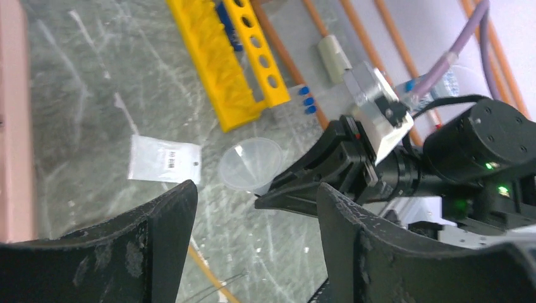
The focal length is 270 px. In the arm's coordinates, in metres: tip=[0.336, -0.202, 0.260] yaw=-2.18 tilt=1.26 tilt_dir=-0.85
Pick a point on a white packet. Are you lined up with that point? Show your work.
White packet: at (164, 160)
Where the gripper would land if it went straight down: (142, 210)
Error right in the picture ≈ 0.019 m
Error up in the picture ≈ 0.068 m
Picture right, in the arm's axes = (cos(yaw), sin(yaw)) = (cos(-2.18), sin(-2.18)) = (-0.572, -0.820)
Picture up, in the arm's axes = (-sin(yaw), cos(yaw)) = (0.820, -0.572)
Move = error right × picture right + error up × picture up = 0.019 × (-0.572, -0.820) + 0.068 × (0.820, -0.572) = (0.045, -0.054) m
Target = tip + move = (0.336, -0.202) + (0.045, -0.054) = (0.381, -0.256) m
Length of the move = √(0.045² + (-0.054)²) = 0.070 m
Lined up (within 0.02 m)? 0.070 ≥ 0.02, so no
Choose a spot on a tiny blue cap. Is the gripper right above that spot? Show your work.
Tiny blue cap: at (310, 101)
Where the gripper would land if it went straight down: (142, 210)
Error right in the picture ≈ 0.220 m
Error up in the picture ≈ 0.189 m
Picture right, in the arm's axes = (cos(yaw), sin(yaw)) = (cos(-2.18), sin(-2.18)) = (-0.572, -0.820)
Picture up, in the arm's axes = (-sin(yaw), cos(yaw)) = (0.820, -0.572)
Move = error right × picture right + error up × picture up = 0.220 × (-0.572, -0.820) + 0.189 × (0.820, -0.572) = (0.029, -0.289) m
Target = tip + move = (0.336, -0.202) + (0.029, -0.289) = (0.365, -0.491) m
Length of the move = √(0.029² + (-0.289)²) = 0.290 m
Lined up (within 0.02 m)? 0.290 ≥ 0.02, so no
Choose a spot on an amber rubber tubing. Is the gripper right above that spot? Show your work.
Amber rubber tubing: at (287, 59)
Where the gripper would land if it went straight down: (142, 210)
Error right in the picture ≈ 0.220 m
Error up in the picture ≈ 0.301 m
Picture right, in the arm's axes = (cos(yaw), sin(yaw)) = (cos(-2.18), sin(-2.18)) = (-0.572, -0.820)
Picture up, in the arm's axes = (-sin(yaw), cos(yaw)) = (0.820, -0.572)
Move = error right × picture right + error up × picture up = 0.220 × (-0.572, -0.820) + 0.301 × (0.820, -0.572) = (0.121, -0.353) m
Target = tip + move = (0.336, -0.202) + (0.121, -0.353) = (0.457, -0.555) m
Length of the move = √(0.121² + (-0.353)²) = 0.373 m
Lined up (within 0.02 m)? 0.373 ≥ 0.02, so no
